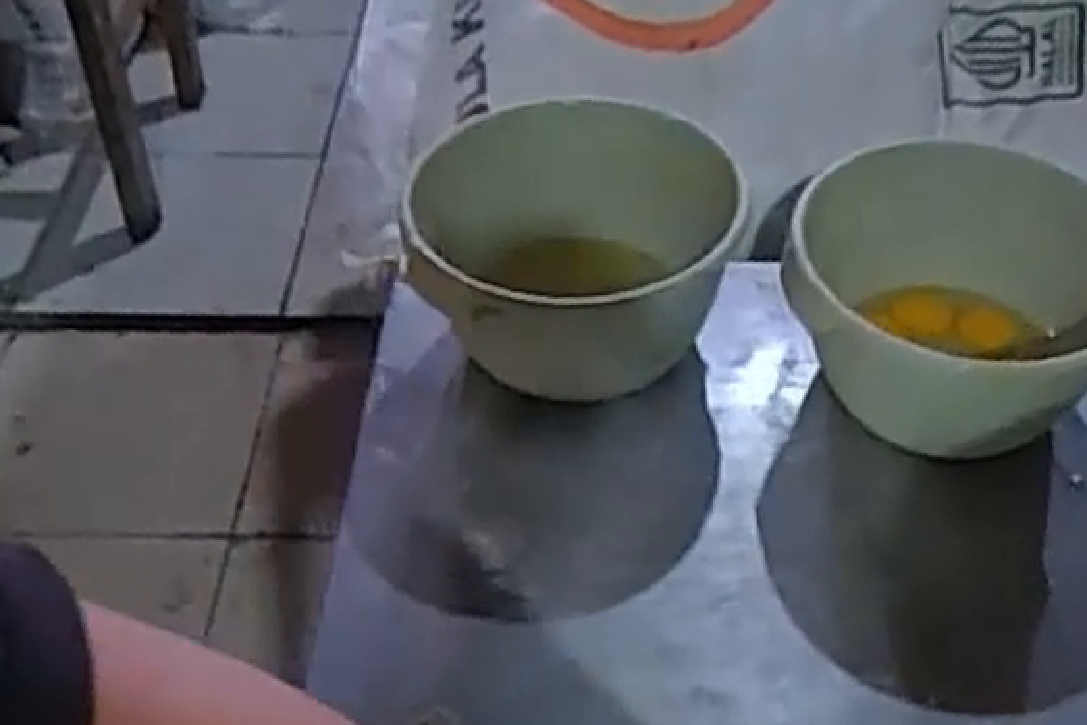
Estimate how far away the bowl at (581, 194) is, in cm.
82.2
